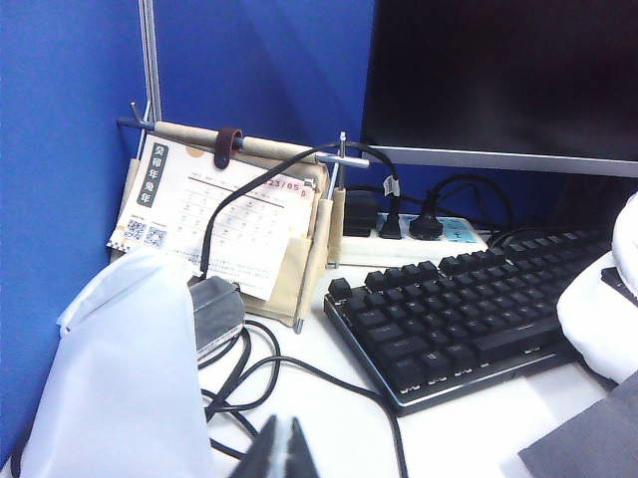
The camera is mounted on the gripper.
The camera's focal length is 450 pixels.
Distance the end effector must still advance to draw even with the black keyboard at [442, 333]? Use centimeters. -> Around 22.4 cm
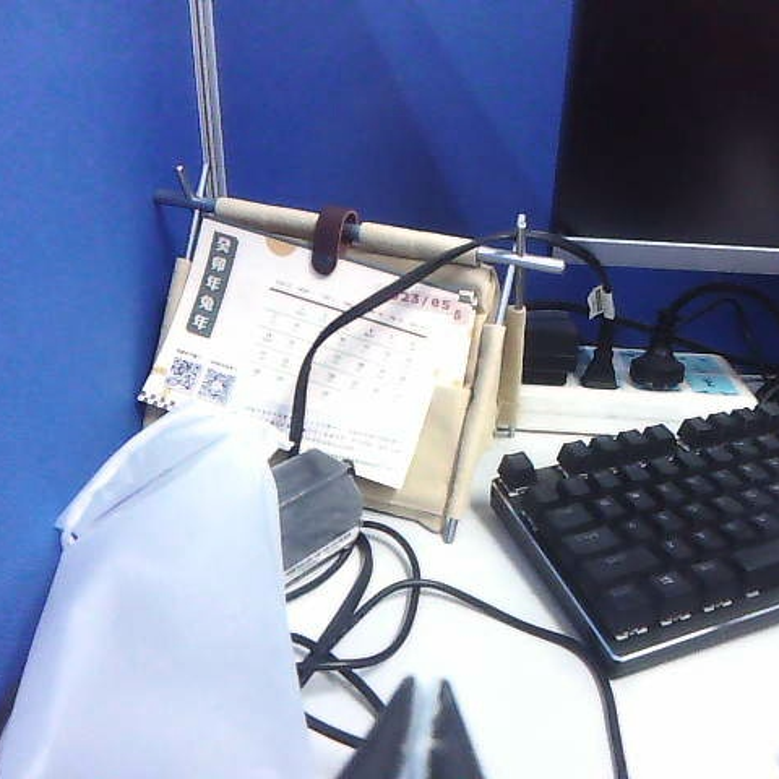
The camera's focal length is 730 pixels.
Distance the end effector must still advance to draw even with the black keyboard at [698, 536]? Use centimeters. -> Around 22.3 cm
